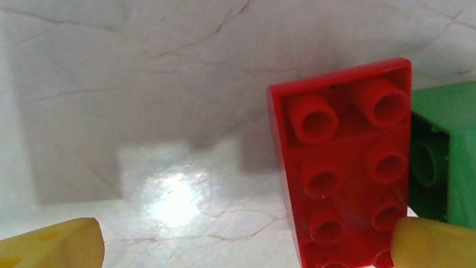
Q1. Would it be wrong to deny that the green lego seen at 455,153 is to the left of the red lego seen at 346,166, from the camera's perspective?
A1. No.

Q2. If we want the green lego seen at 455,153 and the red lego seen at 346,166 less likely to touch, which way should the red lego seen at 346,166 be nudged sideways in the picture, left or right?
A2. Left.

